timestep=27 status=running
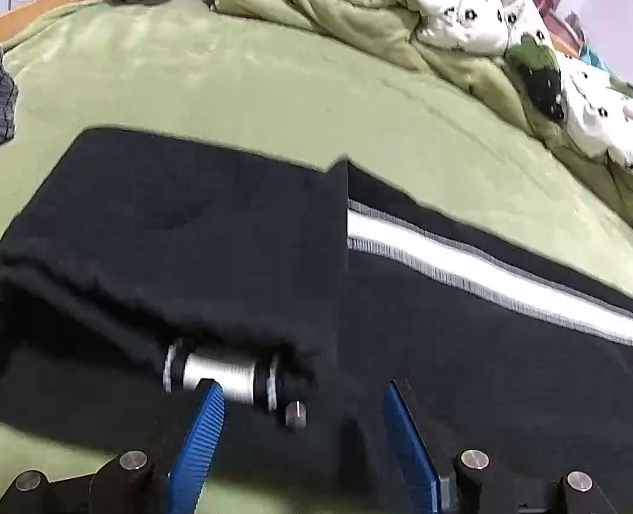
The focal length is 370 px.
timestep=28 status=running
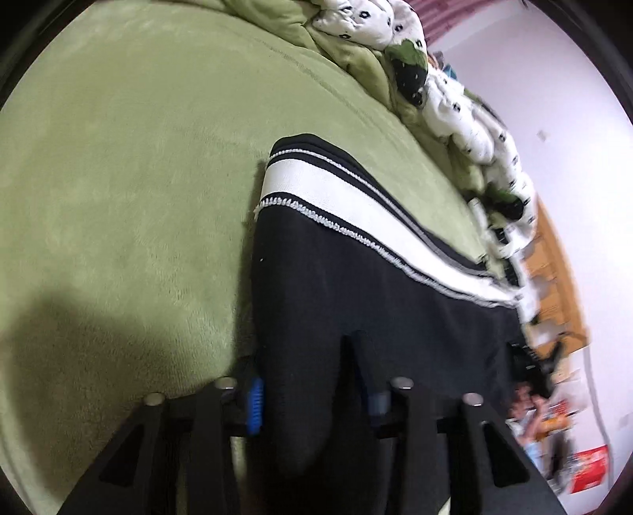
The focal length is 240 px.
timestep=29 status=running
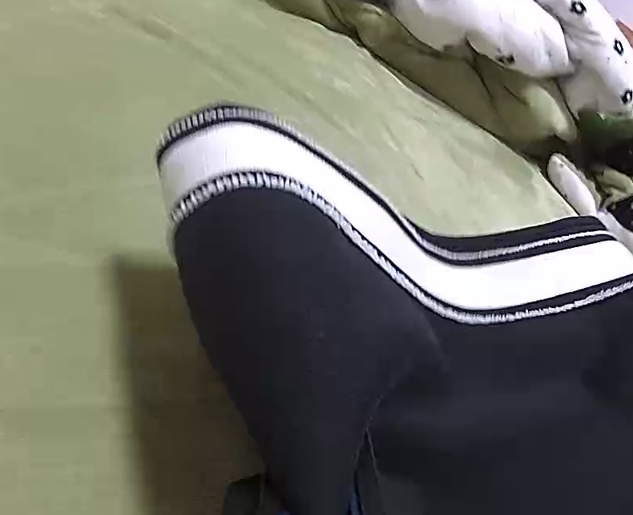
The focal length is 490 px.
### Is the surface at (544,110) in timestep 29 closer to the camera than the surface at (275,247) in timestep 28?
No.

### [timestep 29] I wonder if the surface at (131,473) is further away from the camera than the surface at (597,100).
No.

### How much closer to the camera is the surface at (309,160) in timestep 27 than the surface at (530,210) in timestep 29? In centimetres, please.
27.0

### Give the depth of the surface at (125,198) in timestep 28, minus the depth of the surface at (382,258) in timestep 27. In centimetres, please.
-16.5

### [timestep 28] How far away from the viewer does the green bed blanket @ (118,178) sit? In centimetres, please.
8.2

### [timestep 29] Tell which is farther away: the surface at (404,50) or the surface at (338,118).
surface at (404,50)

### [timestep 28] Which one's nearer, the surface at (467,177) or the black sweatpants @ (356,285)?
black sweatpants @ (356,285)

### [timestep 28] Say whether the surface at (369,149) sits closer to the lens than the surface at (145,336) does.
No.

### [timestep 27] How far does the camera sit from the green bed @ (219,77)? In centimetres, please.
39.2

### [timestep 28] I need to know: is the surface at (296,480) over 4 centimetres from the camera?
Yes.

